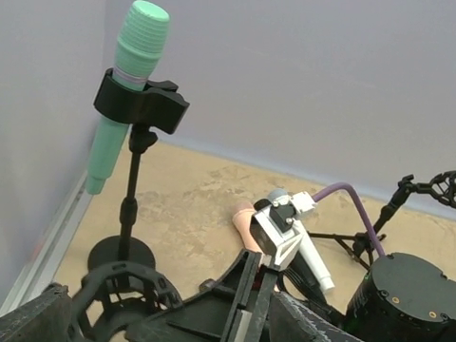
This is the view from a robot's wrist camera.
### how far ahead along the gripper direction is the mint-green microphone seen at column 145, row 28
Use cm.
~30.5 centimeters

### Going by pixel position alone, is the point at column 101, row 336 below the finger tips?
Yes

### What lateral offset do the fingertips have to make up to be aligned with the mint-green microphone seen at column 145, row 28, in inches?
Left 1.3 inches

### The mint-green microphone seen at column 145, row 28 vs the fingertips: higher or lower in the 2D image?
Higher

